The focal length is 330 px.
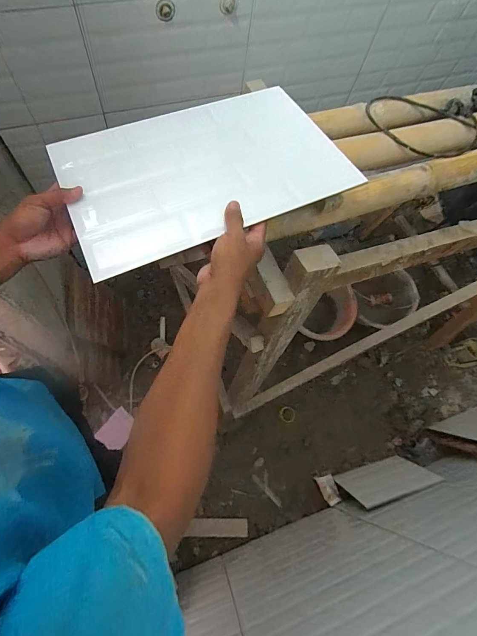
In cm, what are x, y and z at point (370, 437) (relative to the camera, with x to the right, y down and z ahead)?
(47.8, 42.2, 133.9)

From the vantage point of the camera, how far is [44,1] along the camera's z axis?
0.559 meters

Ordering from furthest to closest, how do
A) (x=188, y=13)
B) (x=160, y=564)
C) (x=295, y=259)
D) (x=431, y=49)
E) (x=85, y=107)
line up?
(x=431, y=49)
(x=85, y=107)
(x=188, y=13)
(x=295, y=259)
(x=160, y=564)

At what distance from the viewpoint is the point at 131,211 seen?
417 mm

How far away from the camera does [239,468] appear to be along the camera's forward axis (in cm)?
128.8

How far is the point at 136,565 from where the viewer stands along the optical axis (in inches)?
9.61

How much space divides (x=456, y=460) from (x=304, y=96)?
1.261 m

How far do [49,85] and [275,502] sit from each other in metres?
1.392

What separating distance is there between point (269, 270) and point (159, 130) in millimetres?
277

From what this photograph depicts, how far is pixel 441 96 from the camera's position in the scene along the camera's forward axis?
682mm

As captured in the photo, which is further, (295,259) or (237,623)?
(237,623)

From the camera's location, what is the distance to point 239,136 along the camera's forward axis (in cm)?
47.4

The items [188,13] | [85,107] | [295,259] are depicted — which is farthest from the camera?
[85,107]

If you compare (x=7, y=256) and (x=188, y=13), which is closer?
(x=7, y=256)

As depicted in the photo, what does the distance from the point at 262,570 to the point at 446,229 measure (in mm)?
923

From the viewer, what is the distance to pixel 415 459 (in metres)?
1.295

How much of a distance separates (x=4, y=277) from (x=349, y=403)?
1.255m

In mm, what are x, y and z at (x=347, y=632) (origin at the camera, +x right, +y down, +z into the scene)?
(164, 478, 605)

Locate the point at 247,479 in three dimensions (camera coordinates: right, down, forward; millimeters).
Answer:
(23, 552, 1273)

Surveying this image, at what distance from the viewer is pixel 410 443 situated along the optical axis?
1326mm

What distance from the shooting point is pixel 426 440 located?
4.280 feet

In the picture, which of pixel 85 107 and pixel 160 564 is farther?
pixel 85 107

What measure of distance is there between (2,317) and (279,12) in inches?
38.29
